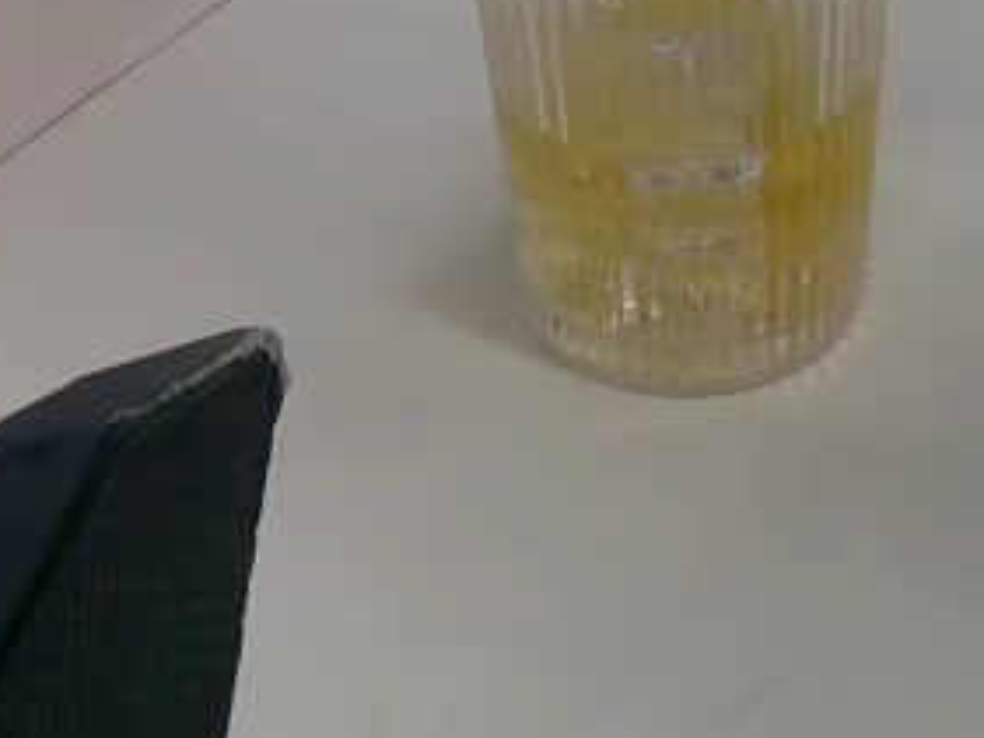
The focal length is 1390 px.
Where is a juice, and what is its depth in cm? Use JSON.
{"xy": [688, 176], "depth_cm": 21.3}
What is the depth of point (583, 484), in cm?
23.9
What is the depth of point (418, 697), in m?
0.208
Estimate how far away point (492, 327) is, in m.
0.269
